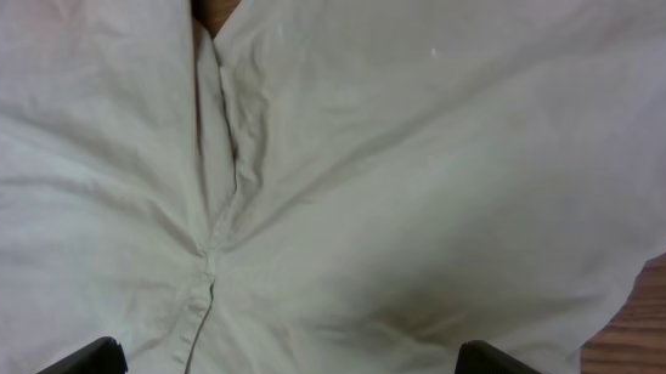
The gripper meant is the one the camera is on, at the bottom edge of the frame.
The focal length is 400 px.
### Distance from the jaw tips to the pale cloth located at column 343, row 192 along the approach axis?
[A] 4 inches
[B] 2 inches
[C] 7 inches
C

### Check whether the pale cloth lies right of the TCP.
[A] Yes
[B] No
A

